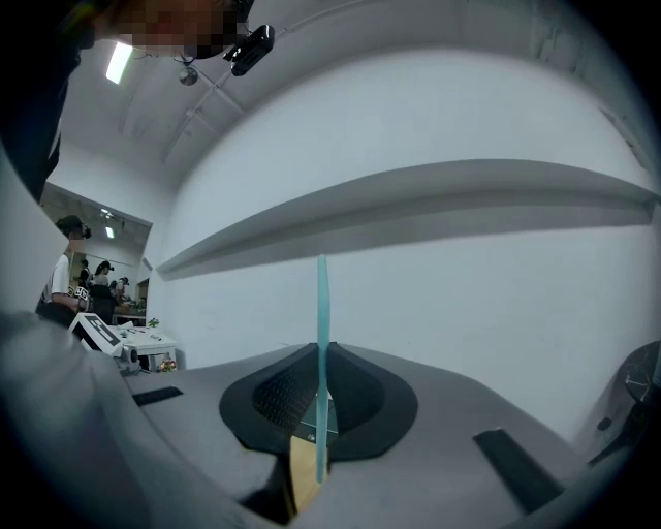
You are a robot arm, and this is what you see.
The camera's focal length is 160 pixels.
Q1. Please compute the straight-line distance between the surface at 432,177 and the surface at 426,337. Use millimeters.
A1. 448mm

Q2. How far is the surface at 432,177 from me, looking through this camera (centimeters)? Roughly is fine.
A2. 36cm

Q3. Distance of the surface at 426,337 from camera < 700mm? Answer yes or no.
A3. yes

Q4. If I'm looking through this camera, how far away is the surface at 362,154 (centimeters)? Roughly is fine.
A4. 40cm

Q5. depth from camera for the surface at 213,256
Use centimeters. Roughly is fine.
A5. 92cm

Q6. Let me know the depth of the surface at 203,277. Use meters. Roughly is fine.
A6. 0.93m

